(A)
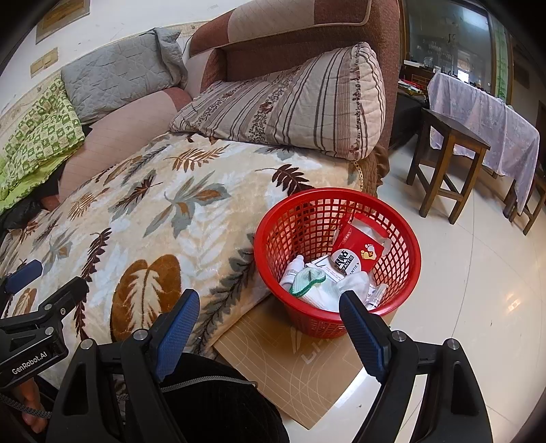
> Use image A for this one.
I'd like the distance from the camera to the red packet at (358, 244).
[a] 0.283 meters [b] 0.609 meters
[a]
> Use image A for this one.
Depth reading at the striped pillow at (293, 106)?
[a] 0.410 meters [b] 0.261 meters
[a]
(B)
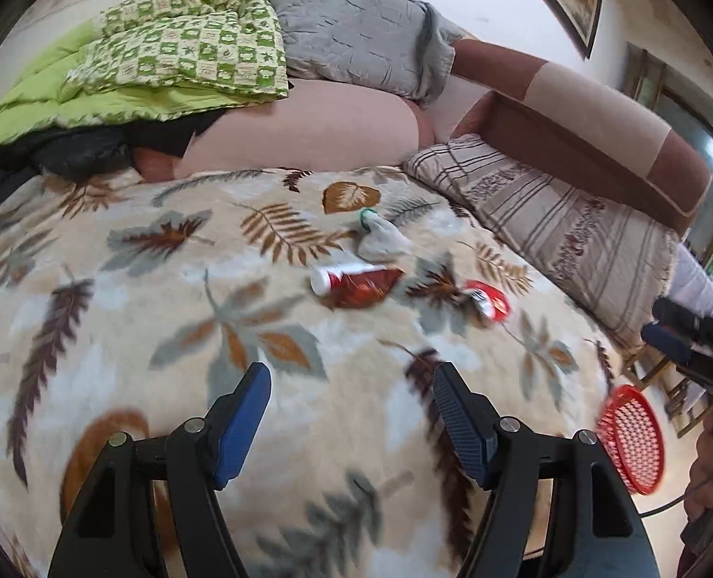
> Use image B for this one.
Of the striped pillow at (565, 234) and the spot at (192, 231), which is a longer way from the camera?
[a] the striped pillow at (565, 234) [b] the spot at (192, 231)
[a]
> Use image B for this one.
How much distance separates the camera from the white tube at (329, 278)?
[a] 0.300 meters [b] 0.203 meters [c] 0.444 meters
[a]
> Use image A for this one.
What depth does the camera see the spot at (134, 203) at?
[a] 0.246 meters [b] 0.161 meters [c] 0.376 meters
[c]
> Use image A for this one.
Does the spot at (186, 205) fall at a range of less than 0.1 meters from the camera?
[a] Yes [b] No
[b]
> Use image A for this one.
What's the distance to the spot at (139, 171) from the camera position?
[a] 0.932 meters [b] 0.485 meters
[b]
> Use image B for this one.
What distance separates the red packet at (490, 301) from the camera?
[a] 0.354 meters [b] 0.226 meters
[a]
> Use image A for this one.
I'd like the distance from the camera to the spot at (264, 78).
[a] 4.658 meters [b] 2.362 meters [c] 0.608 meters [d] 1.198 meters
[c]
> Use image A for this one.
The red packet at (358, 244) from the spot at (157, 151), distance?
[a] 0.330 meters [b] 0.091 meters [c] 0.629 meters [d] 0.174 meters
[c]
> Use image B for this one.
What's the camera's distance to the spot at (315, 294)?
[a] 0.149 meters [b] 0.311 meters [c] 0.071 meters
[b]
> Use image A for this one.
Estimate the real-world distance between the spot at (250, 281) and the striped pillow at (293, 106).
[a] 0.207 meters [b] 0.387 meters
[b]
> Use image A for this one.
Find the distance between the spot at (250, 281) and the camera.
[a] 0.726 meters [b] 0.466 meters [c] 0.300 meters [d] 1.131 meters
[c]
